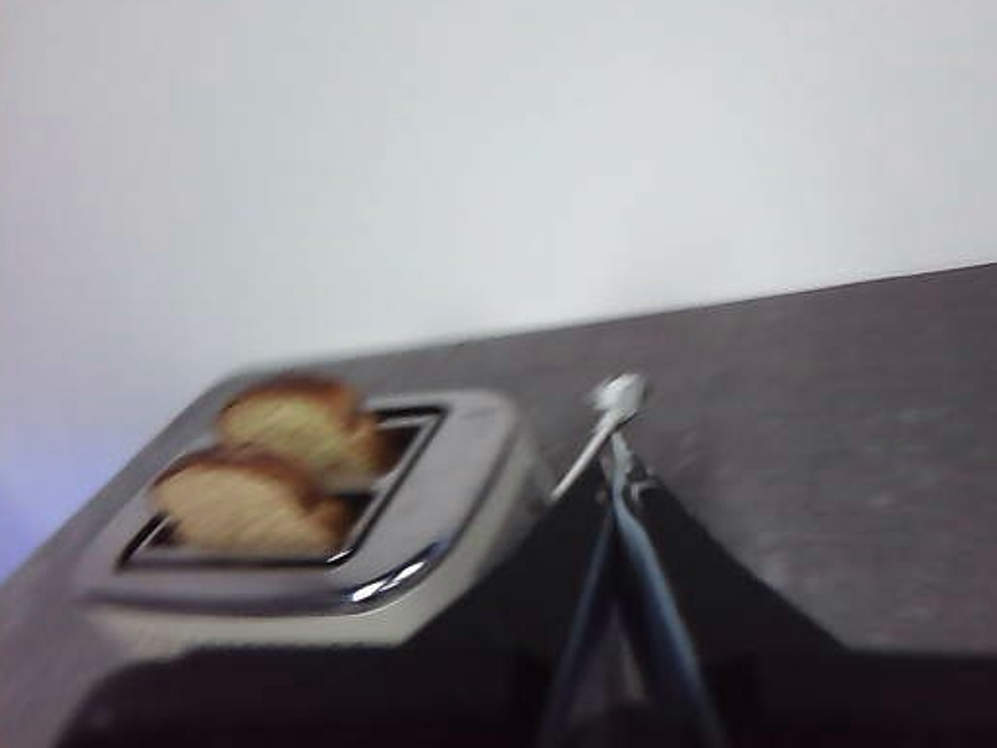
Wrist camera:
[request] When swapping the brown crust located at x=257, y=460 and the toaster, which object travels toward the left of the frame: the brown crust or the toaster?
[reply] the toaster
[request] Gust hitting the brown crust on its outward-facing side: would it move left or right in the photo?
[reply] right
